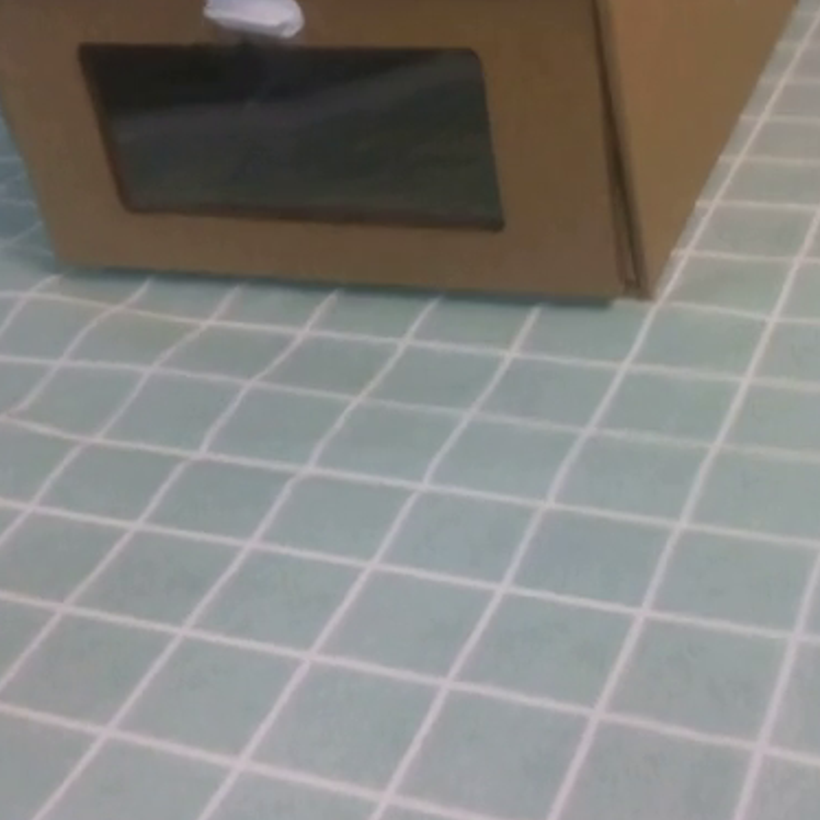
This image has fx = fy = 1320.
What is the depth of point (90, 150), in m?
0.566
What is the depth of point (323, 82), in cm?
51.3
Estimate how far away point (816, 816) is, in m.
0.341
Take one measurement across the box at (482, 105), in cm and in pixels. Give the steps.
True size ~ 34.2 cm
Opposite edges: (29, 168), (761, 67)
Apparent size = sqrt((761 - 29)**2 + (168 - 67)**2) = 739 px
